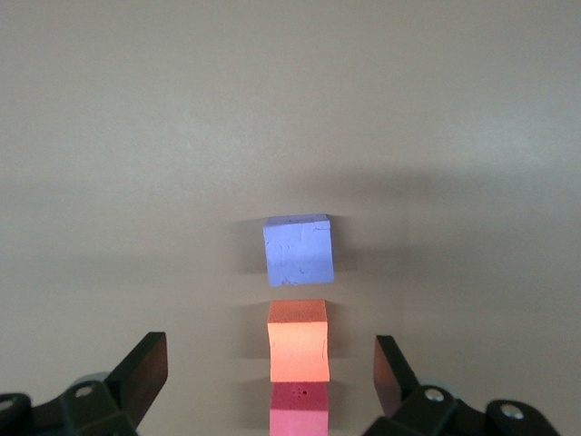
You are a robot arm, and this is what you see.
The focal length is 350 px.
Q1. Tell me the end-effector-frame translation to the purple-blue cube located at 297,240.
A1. Right: 0.01 m; up: 0.03 m; forward: 0.17 m.

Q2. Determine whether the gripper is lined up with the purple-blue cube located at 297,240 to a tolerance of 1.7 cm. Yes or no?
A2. No.

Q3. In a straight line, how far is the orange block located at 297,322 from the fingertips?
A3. Around 0.19 m.

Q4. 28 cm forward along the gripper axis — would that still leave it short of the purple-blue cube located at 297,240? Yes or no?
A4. No.

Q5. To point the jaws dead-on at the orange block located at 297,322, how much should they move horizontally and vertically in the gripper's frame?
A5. Right: 0.01 m; down: 0.05 m.

